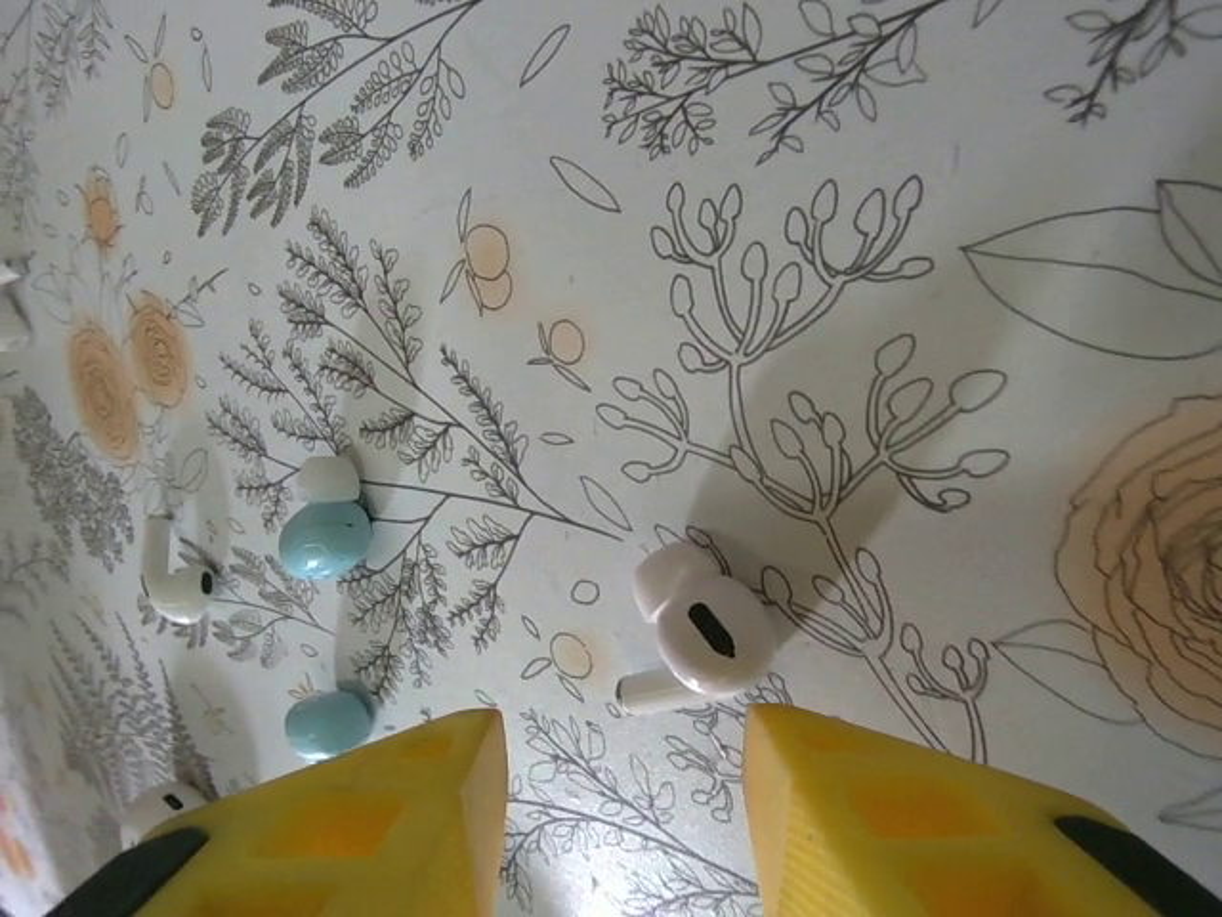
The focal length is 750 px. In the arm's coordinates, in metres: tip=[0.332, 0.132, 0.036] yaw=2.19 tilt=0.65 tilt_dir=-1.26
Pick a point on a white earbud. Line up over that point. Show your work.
White earbud: pixel (699, 631)
Spot straight below the gripper: (673, 699)
Gap right in the picture ≈ 0.003 m
Gap up in the picture ≈ 0.010 m
Picture right, in the arm's axes = (cos(yaw), sin(yaw)) = (cos(2.19), sin(2.19)) = (-0.580, 0.814)
Picture up, in the arm's axes = (-sin(yaw), cos(yaw)) = (-0.814, -0.580)
Move = gap right · picture right + gap up · picture up = 0.003 · (-0.580, 0.814) + 0.010 · (-0.814, -0.580) = (-0.010, -0.003) m
New position = tip + move = (0.332, 0.132) + (-0.010, -0.003) = (0.322, 0.129) m
Distance to move = √((-0.010)² + (-0.003)²) = 0.010 m
Already lined up (within 0.02 m)? 0.010 < 0.02, so yes
